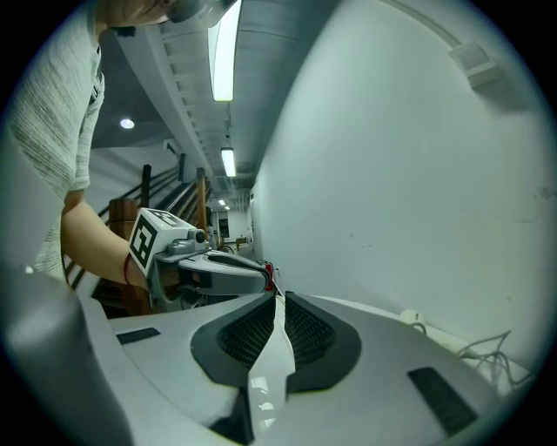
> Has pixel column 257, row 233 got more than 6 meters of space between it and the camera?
No
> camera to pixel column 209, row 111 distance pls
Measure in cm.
125.4 centimeters
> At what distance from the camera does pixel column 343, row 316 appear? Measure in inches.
2.5 inches
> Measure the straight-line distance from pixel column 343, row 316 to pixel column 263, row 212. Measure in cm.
223.0 centimeters
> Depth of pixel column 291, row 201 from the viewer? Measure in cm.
104.7 centimeters
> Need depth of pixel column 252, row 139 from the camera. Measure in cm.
204.5 centimeters
